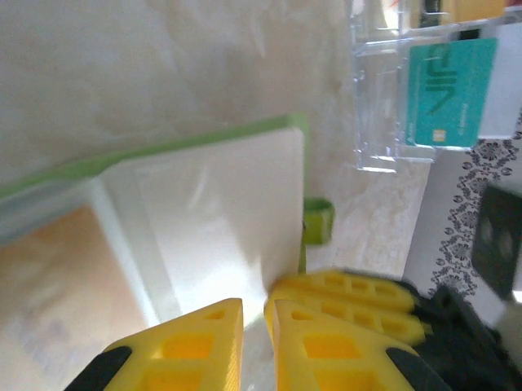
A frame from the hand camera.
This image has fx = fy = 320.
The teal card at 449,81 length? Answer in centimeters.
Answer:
8.2 cm
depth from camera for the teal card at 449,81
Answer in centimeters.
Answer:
23.7 cm
